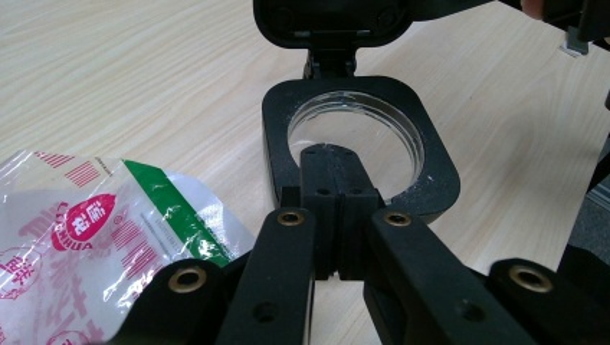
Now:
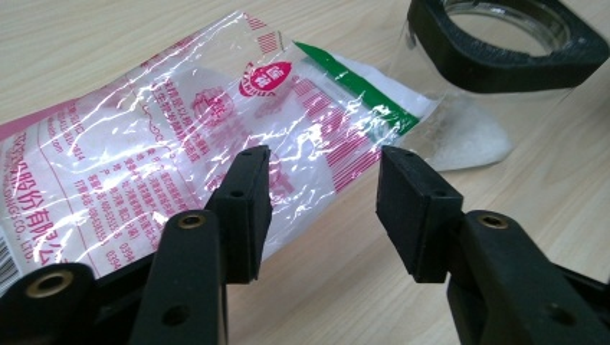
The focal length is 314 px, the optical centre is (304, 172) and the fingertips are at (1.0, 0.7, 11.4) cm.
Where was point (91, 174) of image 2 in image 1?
out of view
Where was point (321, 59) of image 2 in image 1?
[150, 187]
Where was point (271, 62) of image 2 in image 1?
[91, 196]
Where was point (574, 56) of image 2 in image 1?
[416, 204]
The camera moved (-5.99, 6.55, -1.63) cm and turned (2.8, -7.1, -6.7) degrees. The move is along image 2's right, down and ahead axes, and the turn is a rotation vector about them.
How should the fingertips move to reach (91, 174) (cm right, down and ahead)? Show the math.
Same point in image 1: out of view, so can't triangulate
Depth by eye ≈ 13.3 cm
Right of the camera ≈ -9.2 cm
Down from the camera ≈ 0.1 cm
Offset = (right, down, depth) - fingertips = (-9.2, 0.1, 13.3) - (1.0, 0.7, 11.4) = (-10.2, -0.6, 1.9) cm
Between the fingers? no
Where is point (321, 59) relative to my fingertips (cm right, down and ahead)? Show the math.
Same point in image 1: (150, 187)
Lens distortion: small
Without the rotation = (150, 187) rotated by (-2.8, 7.1, 6.7) degrees = (194, 186)
Shift in x = 194 - 321 = -127 px
Pixels from centre = 194 - 304 = -110 px
Depth = (focal length · move right - pixels from centre · move ahead) / shift = (314 · (-5.99) - (-110) · (-1.63)) / (-127) = (-1880.86 - 179.3) / (-127) = -2060.16 / (-127) = 16.2 cm
Right of the camera = (x - centre x) · depth / focal length = (321 - 304) · 16.2 / 314 = 0.9 cm
Down from the camera = (y - centre y) · depth / focal length = (59 - 172) · 16.2 / 314 = -5.8 cm
Offset = (right, down, depth) - fingertips = (0.9, -5.8, 16.2) - (1.0, 0.7, 11.4) = (-0.1, -6.5, 4.8) cm
Between the fingers? no
